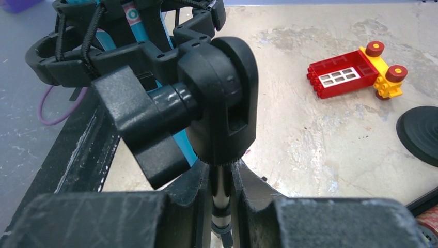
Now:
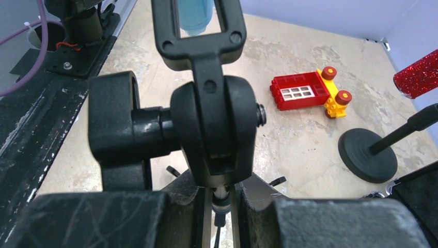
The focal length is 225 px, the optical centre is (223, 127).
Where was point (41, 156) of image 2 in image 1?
[97, 170]
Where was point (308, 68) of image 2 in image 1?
[350, 48]
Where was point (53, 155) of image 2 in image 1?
[107, 167]
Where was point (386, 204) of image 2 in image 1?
on the gripper
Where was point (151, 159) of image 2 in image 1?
hidden
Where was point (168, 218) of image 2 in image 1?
on the gripper
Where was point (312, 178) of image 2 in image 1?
[367, 169]
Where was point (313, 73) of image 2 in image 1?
[356, 52]
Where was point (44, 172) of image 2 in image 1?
[101, 183]
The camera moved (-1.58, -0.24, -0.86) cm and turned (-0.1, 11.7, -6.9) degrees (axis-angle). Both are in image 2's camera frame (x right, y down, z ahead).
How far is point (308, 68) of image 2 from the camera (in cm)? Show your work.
In image 1: (350, 48)
Lens distortion: small
Corrected for the turn = (350, 48) rotated by (0.1, -11.7, 6.9) degrees = (303, 66)
Disparity in x = 303 - 308 = -5 px, too small to triangulate
Estimated depth ≈ 53.7 cm
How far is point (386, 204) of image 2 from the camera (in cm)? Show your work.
In image 1: it moves with the camera, so can't triangulate
Estimated depth ≈ 3.4 cm
